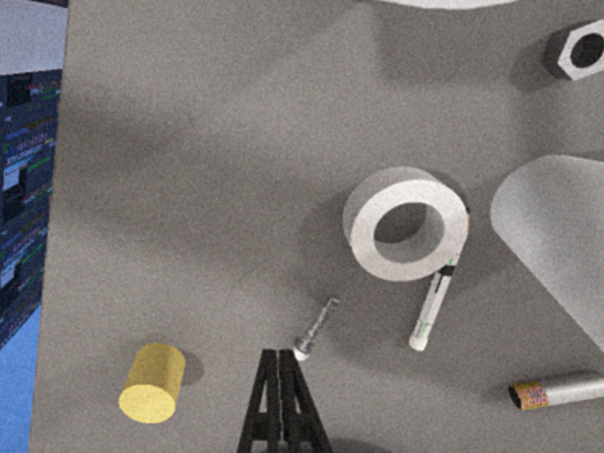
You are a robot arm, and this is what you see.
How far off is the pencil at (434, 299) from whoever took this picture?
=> 0.205 m
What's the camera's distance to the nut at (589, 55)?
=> 0.158 m
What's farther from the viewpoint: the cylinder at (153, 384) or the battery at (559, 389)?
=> the battery
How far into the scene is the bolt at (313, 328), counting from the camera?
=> 0.206 m
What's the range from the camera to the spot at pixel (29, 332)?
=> 1.089 m
